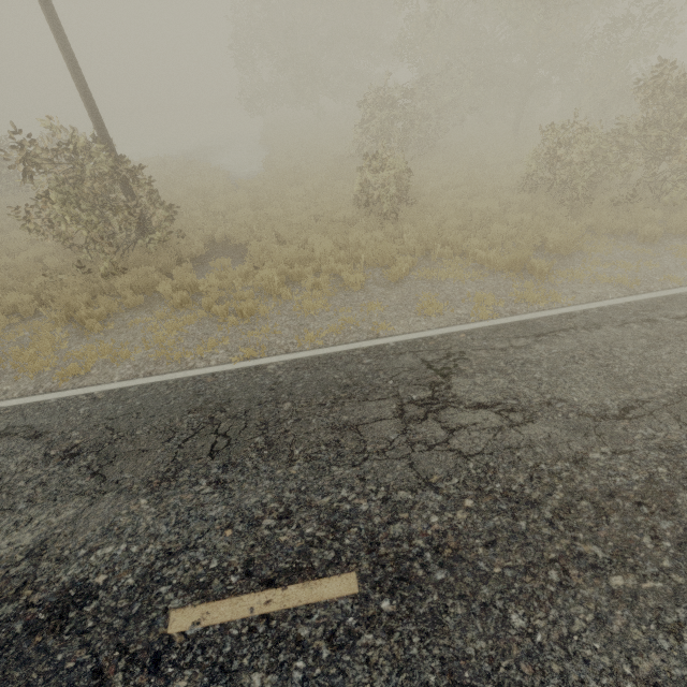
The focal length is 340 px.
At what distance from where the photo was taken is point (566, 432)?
4.37 m

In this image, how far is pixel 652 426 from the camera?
4328 millimetres

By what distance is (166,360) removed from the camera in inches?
259

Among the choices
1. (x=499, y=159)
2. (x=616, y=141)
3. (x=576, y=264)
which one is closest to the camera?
(x=576, y=264)

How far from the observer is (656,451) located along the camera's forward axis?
4.07 metres

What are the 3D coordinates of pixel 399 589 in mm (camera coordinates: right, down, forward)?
(527, 2304, 3213)

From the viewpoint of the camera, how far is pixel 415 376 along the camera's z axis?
5.42m

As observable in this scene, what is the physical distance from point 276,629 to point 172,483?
211 centimetres

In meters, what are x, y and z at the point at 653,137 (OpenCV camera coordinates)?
(8.11, -5.38, 8.99)

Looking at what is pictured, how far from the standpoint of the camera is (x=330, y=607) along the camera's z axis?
3.16m

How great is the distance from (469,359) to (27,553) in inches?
243

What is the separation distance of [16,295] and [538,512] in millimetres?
11094

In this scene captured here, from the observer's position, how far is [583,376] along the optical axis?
5102mm

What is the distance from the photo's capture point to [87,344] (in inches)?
274

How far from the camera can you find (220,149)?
2584 centimetres

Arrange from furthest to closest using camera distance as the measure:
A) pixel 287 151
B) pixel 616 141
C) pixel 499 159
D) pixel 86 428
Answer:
pixel 287 151 → pixel 499 159 → pixel 616 141 → pixel 86 428

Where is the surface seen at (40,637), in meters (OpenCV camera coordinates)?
(-2.79, 2.70, 3.16)

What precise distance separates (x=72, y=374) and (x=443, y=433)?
672 centimetres

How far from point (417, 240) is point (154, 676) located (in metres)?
9.57

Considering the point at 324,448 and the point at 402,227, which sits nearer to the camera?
the point at 324,448

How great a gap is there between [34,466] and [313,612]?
169 inches

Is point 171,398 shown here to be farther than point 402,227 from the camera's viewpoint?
No

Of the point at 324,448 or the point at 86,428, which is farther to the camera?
the point at 86,428
